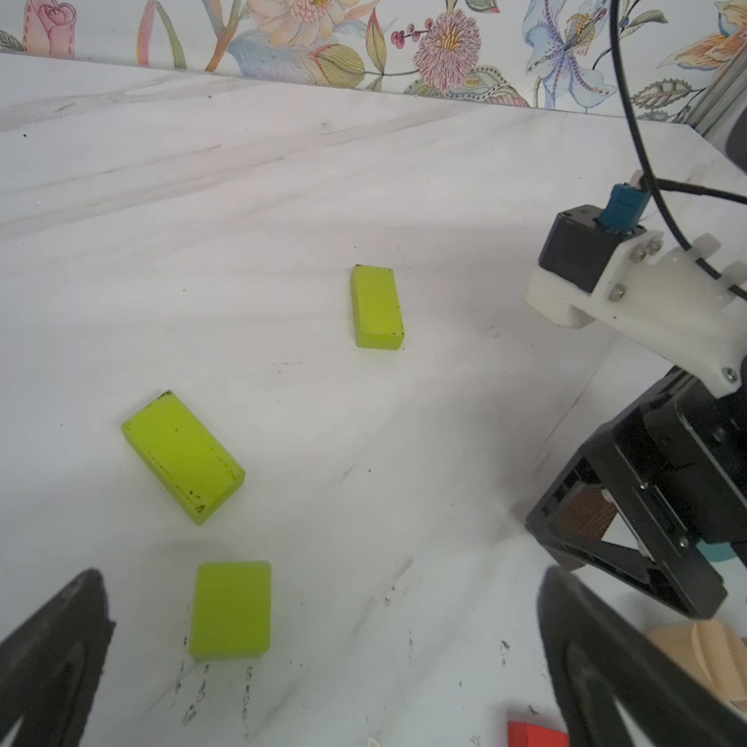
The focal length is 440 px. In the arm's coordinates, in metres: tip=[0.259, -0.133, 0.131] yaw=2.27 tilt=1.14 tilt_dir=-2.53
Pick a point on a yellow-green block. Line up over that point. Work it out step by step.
Yellow-green block: pixel (172, 441)
Spot straight below the gripper: (272, 650)
Offset right in the picture ≈ -0.055 m
Offset up in the picture ≈ 0.084 m
Picture right, in the arm's axes = (cos(yaw), sin(yaw)) = (cos(2.27), sin(2.27)) = (-0.644, 0.765)
Picture up, in the arm's axes = (-sin(yaw), cos(yaw)) = (-0.765, -0.644)
Move = offset right * picture right + offset up * picture up = -0.055 * (-0.644, 0.765) + 0.084 * (-0.765, -0.644) = (-0.029, -0.096) m
Target = tip + move = (0.259, -0.133) + (-0.029, -0.096) = (0.230, -0.229) m
Distance to move = sqrt((-0.029)^2 + (-0.096)^2) = 0.100 m
Lined up to begin with (within 0.02 m)? 0.100 >= 0.02, so no
